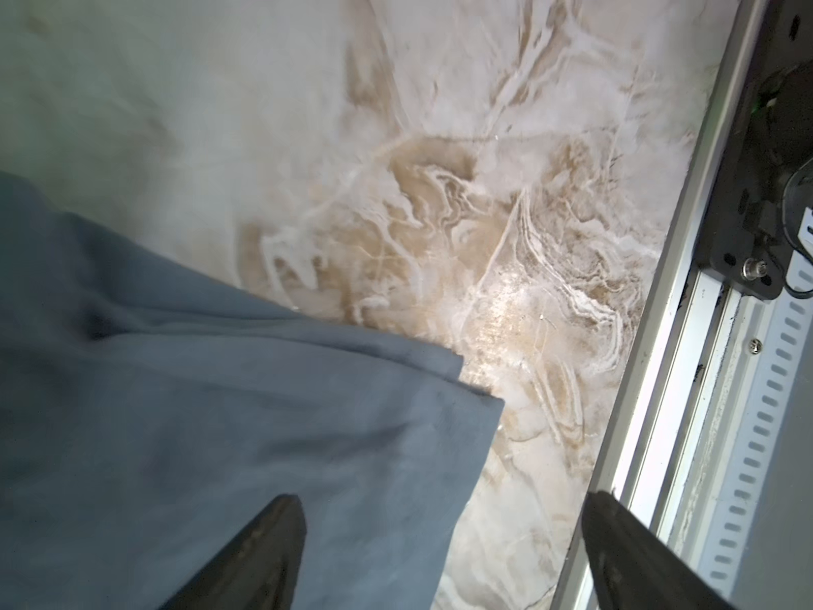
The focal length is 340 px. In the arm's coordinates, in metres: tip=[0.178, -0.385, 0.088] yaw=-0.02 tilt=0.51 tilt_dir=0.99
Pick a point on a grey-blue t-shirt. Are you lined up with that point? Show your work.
Grey-blue t-shirt: pixel (202, 423)
Spot straight below the gripper: (405, 422)
Error right in the image ≈ -0.082 m
Error up in the image ≈ 0.008 m
Image right, in the arm's axes = (cos(yaw), sin(yaw)) = (cos(-0.02), sin(-0.02)) = (1.000, -0.020)
Image up, in the arm's axes = (-sin(yaw), cos(yaw)) = (0.020, 1.000)
Move = error right × image right + error up × image up = -0.082 × (1.000, -0.020) + 0.008 × (0.020, 1.000) = (-0.082, 0.010) m
Target = tip + move = (0.178, -0.385) + (-0.082, 0.010) = (0.096, -0.375) m
Distance to move = √((-0.082)² + 0.010²) = 0.083 m
Lined up (within 0.02 m)? 0.083 ≥ 0.02, so no
